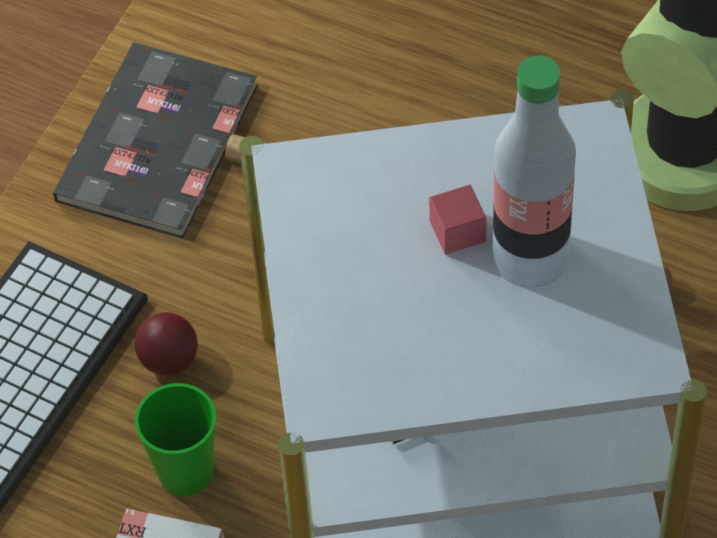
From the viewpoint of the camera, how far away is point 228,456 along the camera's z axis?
2149mm

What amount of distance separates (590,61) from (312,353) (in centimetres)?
64.1

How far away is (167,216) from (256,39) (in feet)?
0.775

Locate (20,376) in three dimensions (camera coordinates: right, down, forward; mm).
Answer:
(-304, 96, 2182)

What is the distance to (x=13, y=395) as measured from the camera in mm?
2171

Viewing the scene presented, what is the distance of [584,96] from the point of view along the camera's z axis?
92.87 inches

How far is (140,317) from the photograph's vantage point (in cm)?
223.3

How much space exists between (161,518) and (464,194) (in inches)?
16.27

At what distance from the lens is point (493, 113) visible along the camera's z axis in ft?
7.711

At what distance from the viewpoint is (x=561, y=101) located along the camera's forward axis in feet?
7.729

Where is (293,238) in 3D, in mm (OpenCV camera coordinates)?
(-52, -24, 1923)

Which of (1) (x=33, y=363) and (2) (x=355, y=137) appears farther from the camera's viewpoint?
(1) (x=33, y=363)

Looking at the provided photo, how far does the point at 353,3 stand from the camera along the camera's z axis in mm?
2434

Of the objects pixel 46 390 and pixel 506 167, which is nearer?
pixel 506 167

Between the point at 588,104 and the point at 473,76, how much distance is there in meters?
0.400

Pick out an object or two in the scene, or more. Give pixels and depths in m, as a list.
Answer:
- cube [458, 219]: 1.886 m
- bottle [533, 181]: 1.774 m

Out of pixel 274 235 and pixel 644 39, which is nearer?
pixel 274 235

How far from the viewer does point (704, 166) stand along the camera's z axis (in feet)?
7.428
